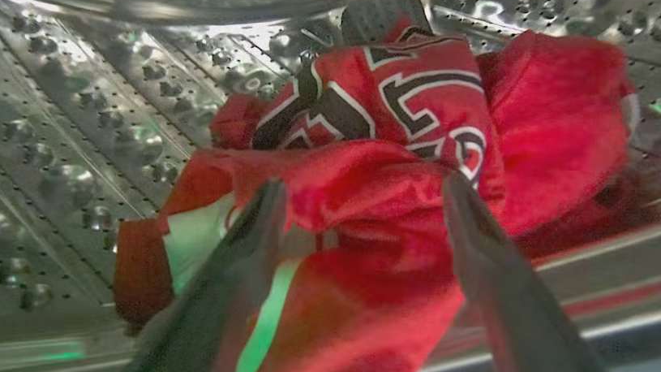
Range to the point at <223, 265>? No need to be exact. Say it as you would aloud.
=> Eight centimetres.
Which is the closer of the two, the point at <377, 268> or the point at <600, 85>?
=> The point at <377, 268>.
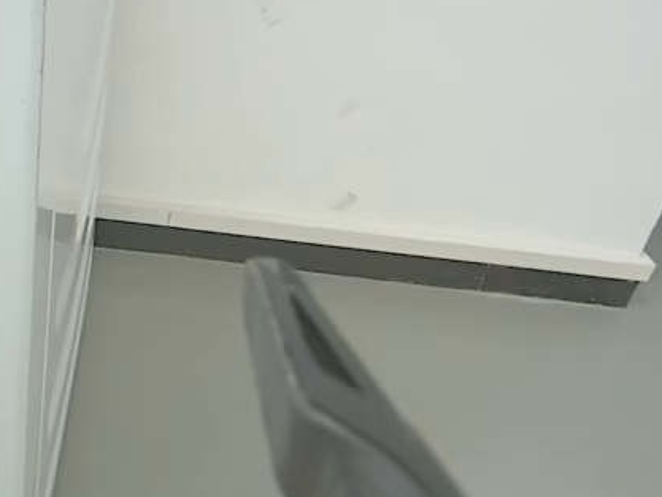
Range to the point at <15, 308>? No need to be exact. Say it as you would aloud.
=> Thirty-one centimetres.
